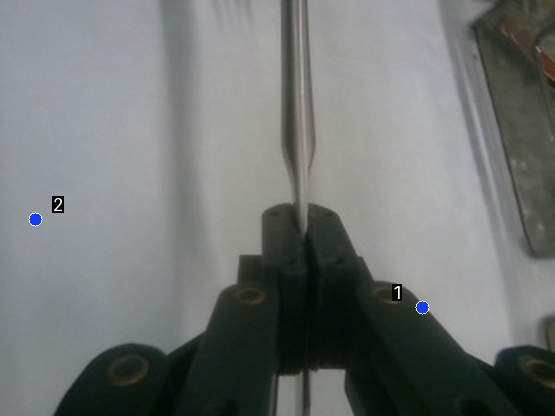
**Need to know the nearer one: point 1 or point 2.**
point 1

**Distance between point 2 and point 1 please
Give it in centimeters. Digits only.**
11.8

